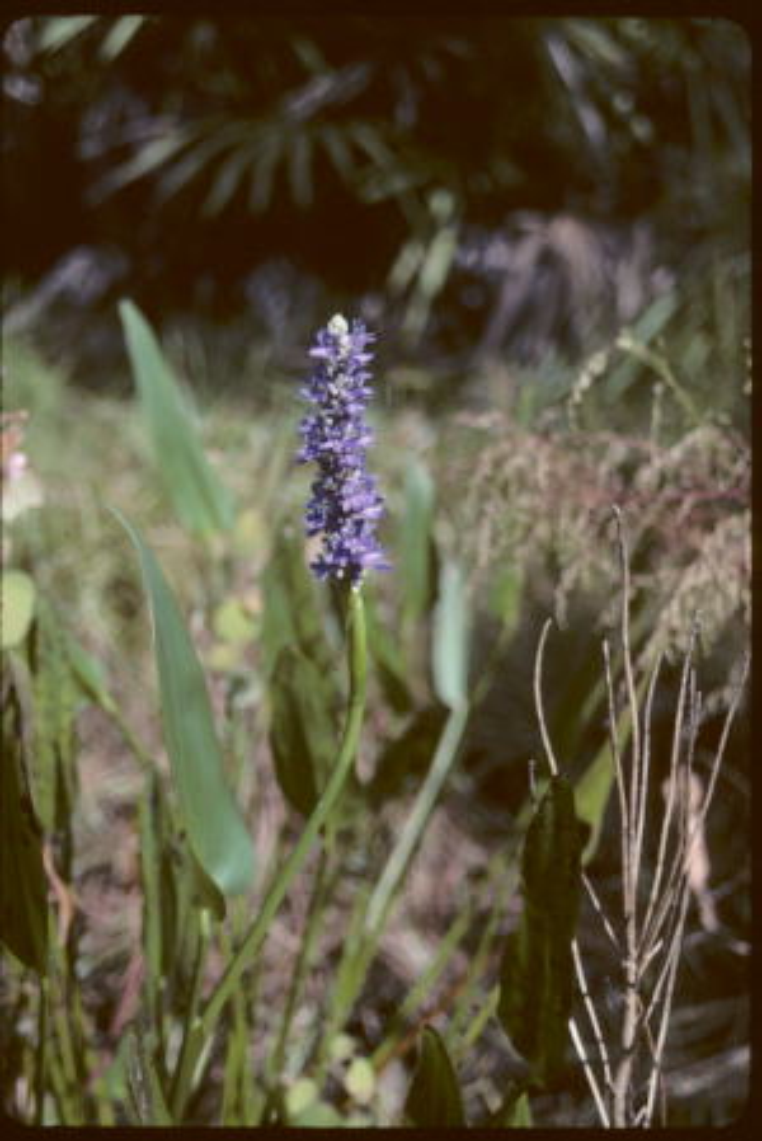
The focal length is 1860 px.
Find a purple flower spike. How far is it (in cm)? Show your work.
Position in the image: (341, 456)
Endpoints: (336, 316), (354, 585)
Span in pixels = sqrt((354 - 336)^2 + (585 - 316)^2) = 270 px
Real span ≈ 9.6 cm
Distance = focal length * real span / span in pixels = 1860 * 9.6 / 270 = 66.1 cm
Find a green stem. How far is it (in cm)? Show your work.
Position in the image: (311, 824)
Endpoints: (199, 1038), (361, 595)
Span in pixels = sqrt((361 - 199)^2 + (1038 - 595)^2) = 472 px
Real span ≈ 18.0 cm
Distance = focal length * real span / span in pixels = 1860 * 18.0 / 472 = 70.9 cm
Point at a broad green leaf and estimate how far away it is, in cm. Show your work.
Position in the image: (191, 740)
Endpoints: (115, 512), (232, 893)
Span in pixels = sqrt((232 - 115)^2 + (893 - 512)^2) = 399 px
Real span ≈ 15.6 cm
Distance = focal length * real span / span in pixels = 1860 * 15.6 / 399 = 72.7 cm
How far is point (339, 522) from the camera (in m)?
0.67
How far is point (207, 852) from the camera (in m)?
0.74
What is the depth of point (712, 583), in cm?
91.0
